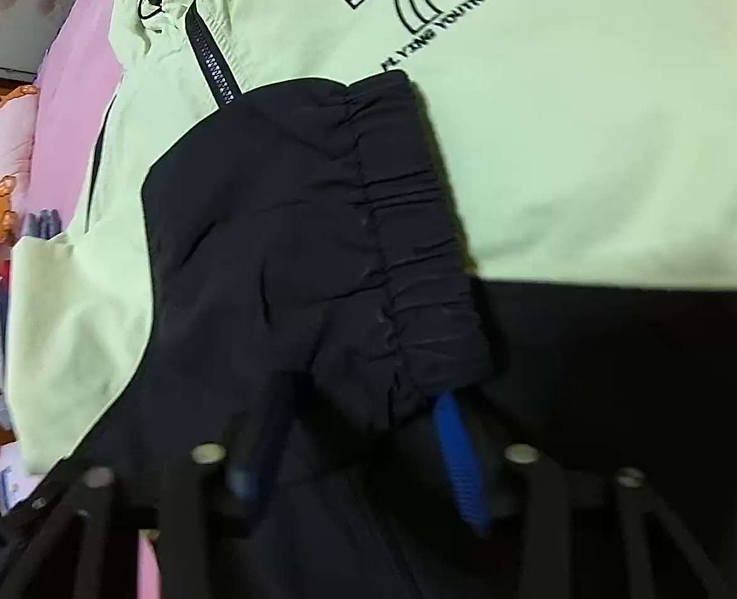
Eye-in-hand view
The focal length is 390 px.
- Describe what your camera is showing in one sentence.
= A pale green and black jacket is spread out on a pink surface, with one of its black sleeve ends near my gripper's blue-padded fingers.
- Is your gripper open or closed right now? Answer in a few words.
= It is open.
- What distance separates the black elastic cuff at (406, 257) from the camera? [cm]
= 10.5
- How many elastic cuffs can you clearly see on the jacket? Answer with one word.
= One
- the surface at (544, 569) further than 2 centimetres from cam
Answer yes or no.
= Yes
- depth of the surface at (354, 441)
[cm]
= 11.5
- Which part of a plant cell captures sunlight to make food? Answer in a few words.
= The chloroplast
